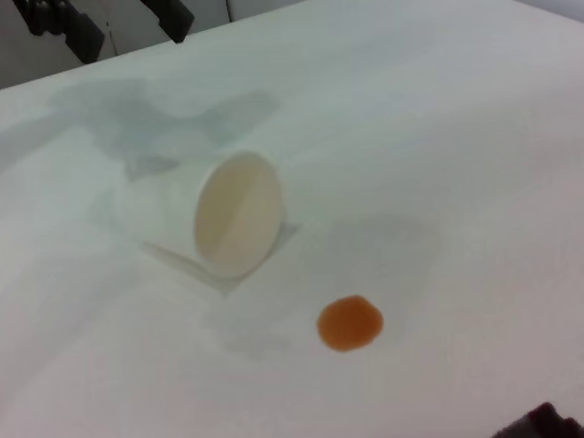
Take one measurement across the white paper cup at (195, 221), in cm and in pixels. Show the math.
Real size ~ 10.3 cm
Opposite edges: (129, 233), (282, 207)
Size in the image = sqrt((282 - 129)**2 + (233 - 207)**2) = 155 px
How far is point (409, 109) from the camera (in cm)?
54.0
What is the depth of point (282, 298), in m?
0.377
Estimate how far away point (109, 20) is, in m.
2.097
